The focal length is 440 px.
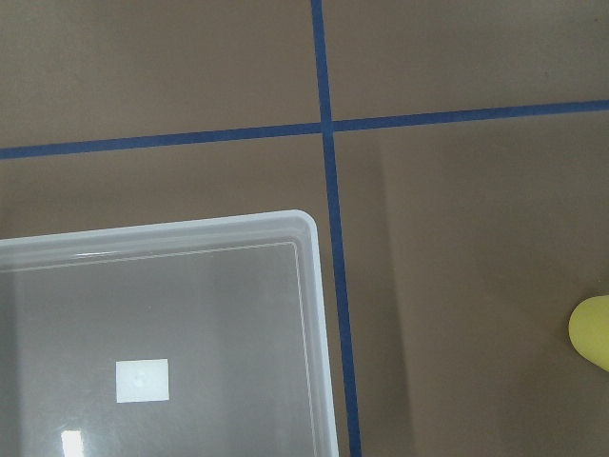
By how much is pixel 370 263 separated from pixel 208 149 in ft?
0.581

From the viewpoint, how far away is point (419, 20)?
40.9 cm

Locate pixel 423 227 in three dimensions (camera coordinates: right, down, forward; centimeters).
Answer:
(10.6, -0.4, 39.5)

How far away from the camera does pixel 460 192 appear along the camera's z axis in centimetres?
39.8

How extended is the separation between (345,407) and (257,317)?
109 millimetres

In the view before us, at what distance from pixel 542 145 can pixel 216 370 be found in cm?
35.4

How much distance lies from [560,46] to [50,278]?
507mm

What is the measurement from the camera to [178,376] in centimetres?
38.3

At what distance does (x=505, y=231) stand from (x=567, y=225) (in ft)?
0.186

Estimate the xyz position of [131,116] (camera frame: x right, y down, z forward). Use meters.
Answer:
(-0.157, -0.104, 0.400)

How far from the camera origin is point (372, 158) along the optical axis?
399 mm

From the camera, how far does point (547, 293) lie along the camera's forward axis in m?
0.392

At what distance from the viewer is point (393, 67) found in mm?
406

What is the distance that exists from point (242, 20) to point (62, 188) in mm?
223

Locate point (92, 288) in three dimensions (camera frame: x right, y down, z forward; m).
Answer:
(-0.186, 0.051, 0.387)

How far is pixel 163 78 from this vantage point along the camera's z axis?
15.87 inches

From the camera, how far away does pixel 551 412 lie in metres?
0.385

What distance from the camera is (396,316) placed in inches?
15.33
